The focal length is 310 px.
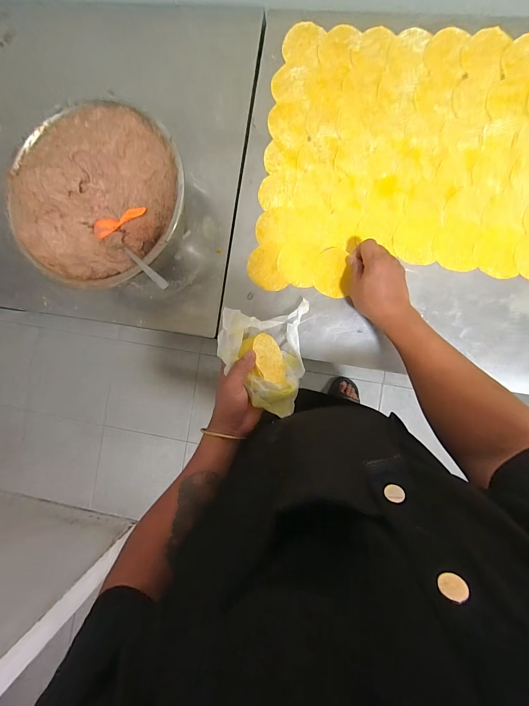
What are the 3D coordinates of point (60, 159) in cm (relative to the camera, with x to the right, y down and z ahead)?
(-31.5, -29.9, 48.2)

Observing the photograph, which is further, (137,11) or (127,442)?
(127,442)

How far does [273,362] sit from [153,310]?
261 millimetres

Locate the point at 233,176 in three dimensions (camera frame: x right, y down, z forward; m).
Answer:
(-0.055, -0.318, 0.563)

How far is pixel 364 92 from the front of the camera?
21.06 inches

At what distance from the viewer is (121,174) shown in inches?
19.38

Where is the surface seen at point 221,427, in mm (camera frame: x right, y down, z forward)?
(-63, 108, 451)

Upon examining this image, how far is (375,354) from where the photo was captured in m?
0.52

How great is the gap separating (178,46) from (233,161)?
0.22 meters

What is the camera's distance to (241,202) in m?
0.56

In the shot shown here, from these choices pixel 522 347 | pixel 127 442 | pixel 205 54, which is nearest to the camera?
pixel 522 347

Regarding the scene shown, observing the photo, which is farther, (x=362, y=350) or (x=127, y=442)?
(x=127, y=442)

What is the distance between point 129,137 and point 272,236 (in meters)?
0.26

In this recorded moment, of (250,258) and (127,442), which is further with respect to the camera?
(127,442)

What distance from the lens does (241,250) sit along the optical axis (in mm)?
559

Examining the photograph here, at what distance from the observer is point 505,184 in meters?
0.51

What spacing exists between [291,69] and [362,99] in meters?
0.14

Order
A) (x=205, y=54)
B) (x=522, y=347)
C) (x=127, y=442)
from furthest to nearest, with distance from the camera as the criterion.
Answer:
(x=127, y=442), (x=205, y=54), (x=522, y=347)

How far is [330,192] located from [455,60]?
11.42 inches

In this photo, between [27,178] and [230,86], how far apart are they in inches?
14.87

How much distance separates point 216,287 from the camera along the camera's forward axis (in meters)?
0.56

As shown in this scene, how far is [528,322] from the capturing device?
0.50 m

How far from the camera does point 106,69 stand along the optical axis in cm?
58.3
